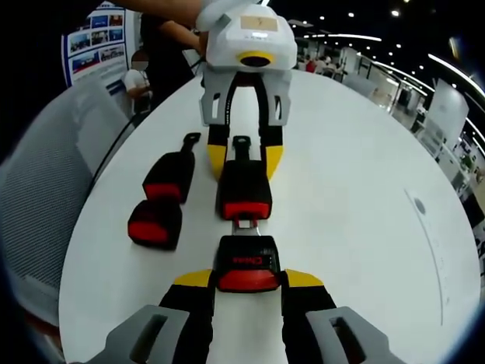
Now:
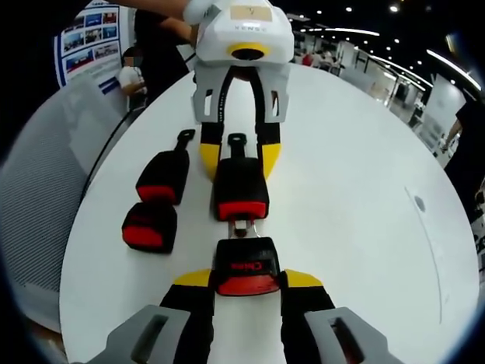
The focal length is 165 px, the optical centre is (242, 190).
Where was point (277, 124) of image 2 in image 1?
[279, 127]
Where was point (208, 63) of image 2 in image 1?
[217, 68]
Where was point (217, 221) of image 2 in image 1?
[221, 220]
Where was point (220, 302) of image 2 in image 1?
[220, 298]
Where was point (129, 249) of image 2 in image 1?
[133, 244]
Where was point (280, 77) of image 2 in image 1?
[283, 82]
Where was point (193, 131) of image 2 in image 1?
[198, 134]
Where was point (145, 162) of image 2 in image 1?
[152, 162]
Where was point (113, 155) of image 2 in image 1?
[119, 155]
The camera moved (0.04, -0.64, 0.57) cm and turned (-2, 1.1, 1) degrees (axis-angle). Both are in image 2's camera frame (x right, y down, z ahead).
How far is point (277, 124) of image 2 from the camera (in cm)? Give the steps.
In image 1: (279, 127)
Lens distortion: too large to triangulate
Estimated depth ~ 16.6 cm
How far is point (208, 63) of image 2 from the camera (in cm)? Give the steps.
In image 1: (217, 68)
Lens distortion: too large to triangulate
Estimated depth ~ 11.8 cm
